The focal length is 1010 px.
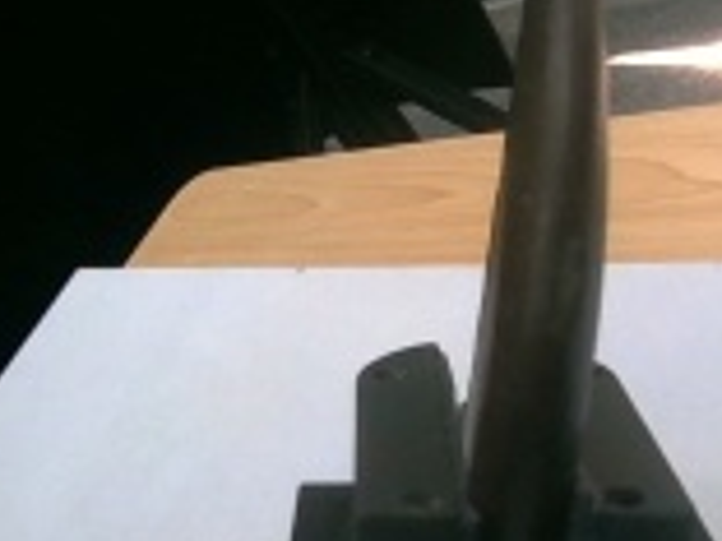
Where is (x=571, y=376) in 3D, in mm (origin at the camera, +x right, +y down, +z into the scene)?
(17, 9, 80)

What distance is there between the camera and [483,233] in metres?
0.431

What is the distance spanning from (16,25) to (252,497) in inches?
40.38

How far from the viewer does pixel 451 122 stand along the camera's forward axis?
151.6cm

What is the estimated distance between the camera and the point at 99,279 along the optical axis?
1.873ft

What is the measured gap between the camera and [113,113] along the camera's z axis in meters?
1.344

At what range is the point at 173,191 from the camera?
141.3 cm

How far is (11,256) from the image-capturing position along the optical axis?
1.256m

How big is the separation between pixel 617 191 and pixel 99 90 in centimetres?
104.4

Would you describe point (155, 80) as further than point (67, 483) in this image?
Yes

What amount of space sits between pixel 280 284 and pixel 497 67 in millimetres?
1046

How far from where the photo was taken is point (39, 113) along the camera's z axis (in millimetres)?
1275

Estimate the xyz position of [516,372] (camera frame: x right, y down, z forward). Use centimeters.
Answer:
(1.2, 0.8, 8.0)

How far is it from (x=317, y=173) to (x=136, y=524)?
229mm

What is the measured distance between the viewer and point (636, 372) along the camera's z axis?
30.2 cm

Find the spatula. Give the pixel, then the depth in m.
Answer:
[553, 293], 0.078 m

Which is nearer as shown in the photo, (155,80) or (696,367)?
(696,367)

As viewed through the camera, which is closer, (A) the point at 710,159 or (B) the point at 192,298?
(A) the point at 710,159
